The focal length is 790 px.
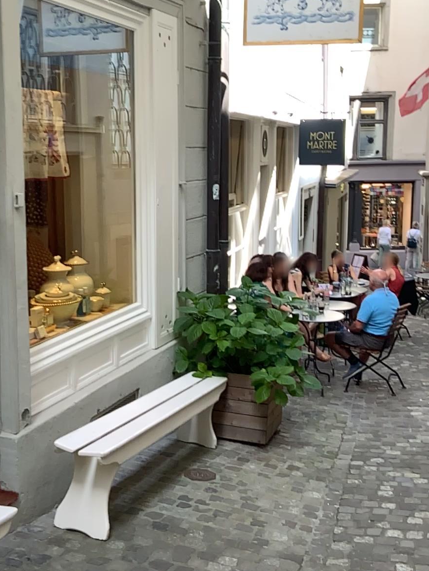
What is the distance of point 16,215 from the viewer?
371 centimetres

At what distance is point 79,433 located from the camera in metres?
3.89

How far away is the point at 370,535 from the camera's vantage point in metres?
4.06

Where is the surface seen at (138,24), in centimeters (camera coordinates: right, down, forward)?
(-48, -165, 491)

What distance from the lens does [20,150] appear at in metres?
4.41

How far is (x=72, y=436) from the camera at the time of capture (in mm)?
3841

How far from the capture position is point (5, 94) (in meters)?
3.54

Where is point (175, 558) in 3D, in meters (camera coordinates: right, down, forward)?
(-0.18, 1.25, 3.65)

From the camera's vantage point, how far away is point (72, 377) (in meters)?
4.36

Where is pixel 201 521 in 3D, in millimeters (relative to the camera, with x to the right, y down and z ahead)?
(-71, 1220, 4110)

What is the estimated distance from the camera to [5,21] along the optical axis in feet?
11.5

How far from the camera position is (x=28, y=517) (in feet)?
12.6
